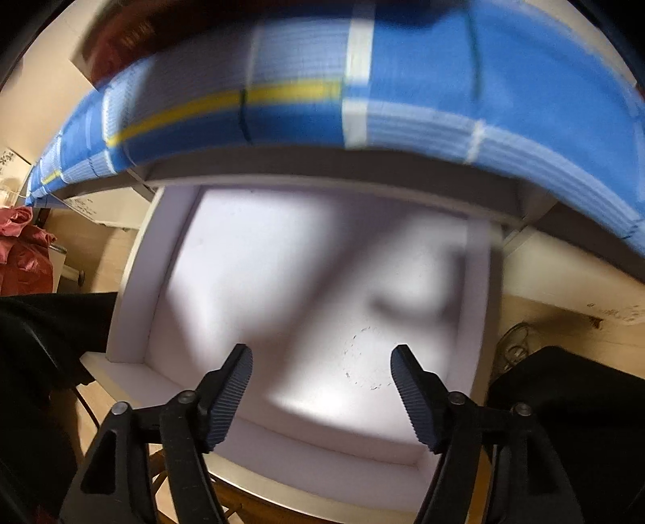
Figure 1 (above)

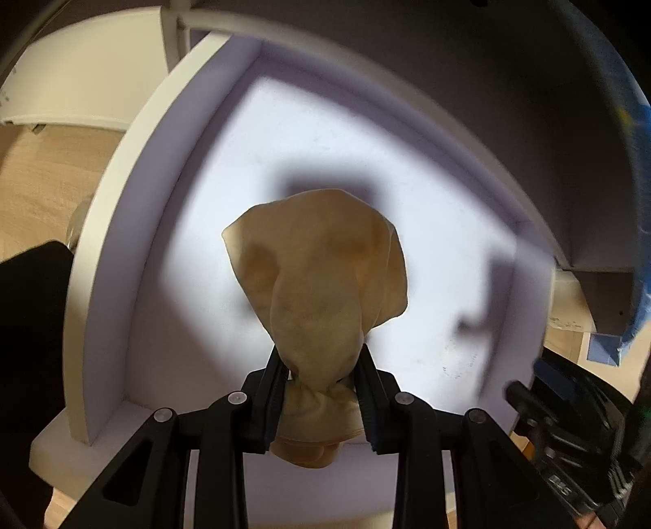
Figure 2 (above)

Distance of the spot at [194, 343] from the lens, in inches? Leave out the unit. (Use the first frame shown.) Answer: 11.8
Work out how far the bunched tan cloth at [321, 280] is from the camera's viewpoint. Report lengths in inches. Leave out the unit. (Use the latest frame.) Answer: 3.3
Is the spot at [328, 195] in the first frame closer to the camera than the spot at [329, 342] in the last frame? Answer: no
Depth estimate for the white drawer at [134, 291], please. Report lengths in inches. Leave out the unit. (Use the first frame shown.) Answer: 11.2
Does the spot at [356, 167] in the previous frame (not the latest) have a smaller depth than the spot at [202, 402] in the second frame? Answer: no
